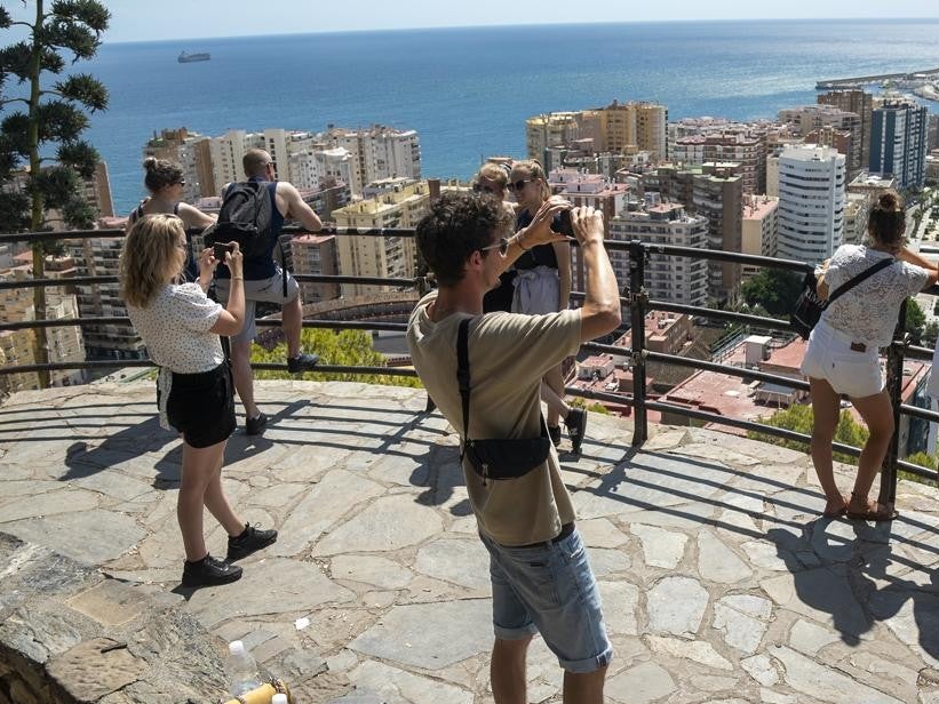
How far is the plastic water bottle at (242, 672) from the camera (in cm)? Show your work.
Endpoints: (235, 640), (243, 694)
True size ≈ 15.3 cm
Size in pixels = √((243 - 235)² + (694 - 640)²) = 55 px
Focal length ≈ 1060 px
Depth = focal length × true size / size in pixels = 1060 × 15.3 / 55 = 294.9 cm
